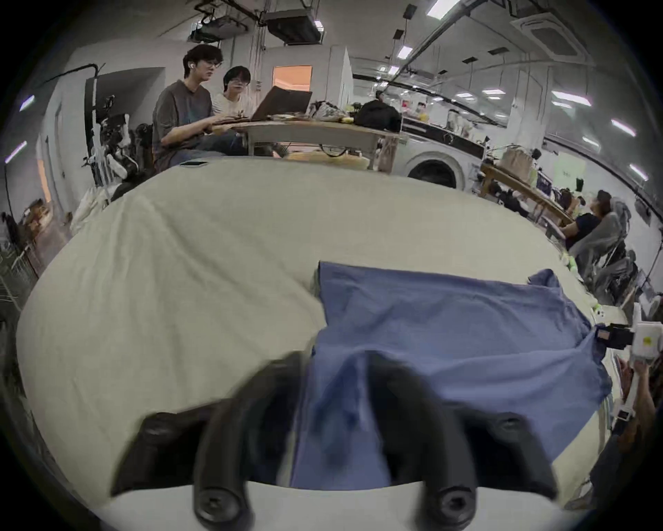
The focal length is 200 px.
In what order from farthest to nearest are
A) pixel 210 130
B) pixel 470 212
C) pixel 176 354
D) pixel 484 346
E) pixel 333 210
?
pixel 210 130, pixel 470 212, pixel 333 210, pixel 484 346, pixel 176 354

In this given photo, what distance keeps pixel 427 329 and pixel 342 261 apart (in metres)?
0.14

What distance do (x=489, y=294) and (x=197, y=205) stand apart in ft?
1.88

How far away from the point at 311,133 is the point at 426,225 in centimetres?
79.1

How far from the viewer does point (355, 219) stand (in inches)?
14.52

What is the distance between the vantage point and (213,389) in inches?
4.97

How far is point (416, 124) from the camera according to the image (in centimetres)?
84.6

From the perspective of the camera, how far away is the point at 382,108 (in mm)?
796

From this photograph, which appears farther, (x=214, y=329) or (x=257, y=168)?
(x=257, y=168)

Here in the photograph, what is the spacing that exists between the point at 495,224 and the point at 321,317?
0.69m

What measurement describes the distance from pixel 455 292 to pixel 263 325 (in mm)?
245

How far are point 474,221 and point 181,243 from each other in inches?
28.18

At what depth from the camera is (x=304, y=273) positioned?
0.791 ft

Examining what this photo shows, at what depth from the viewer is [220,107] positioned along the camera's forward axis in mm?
907

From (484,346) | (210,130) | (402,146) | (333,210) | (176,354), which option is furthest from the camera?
(402,146)

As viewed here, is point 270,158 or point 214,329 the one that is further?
point 270,158

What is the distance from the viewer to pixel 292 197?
413 mm

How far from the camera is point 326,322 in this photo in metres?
0.19

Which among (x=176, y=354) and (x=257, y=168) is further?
(x=257, y=168)

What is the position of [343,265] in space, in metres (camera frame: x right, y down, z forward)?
(0.014, -0.001, 0.246)

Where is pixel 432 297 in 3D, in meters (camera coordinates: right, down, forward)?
(0.125, 0.039, 0.222)

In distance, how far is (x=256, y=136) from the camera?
37.33 inches

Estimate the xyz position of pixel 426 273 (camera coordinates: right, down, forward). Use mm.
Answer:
(133, 11, 256)
